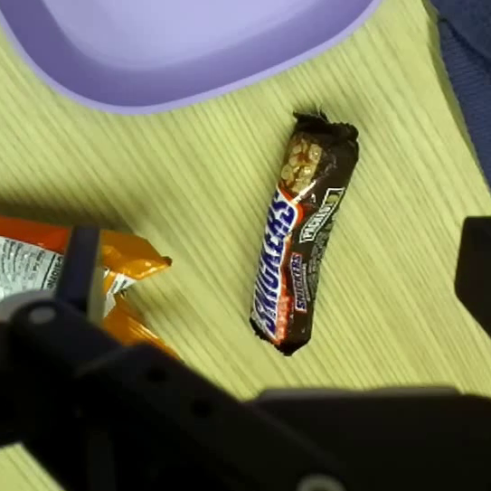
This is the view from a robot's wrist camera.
1. wondering how long the nut bar at (321, 157) is
Measure in centimeters.
11.5 centimeters
2. Tell me the width of the nut bar at (321, 157) in the real world. Measure in centimeters.
3.1 centimeters
3. Depth of the nut bar at (321, 157) from the viewer? Measure in centimeters.
30.8 centimeters
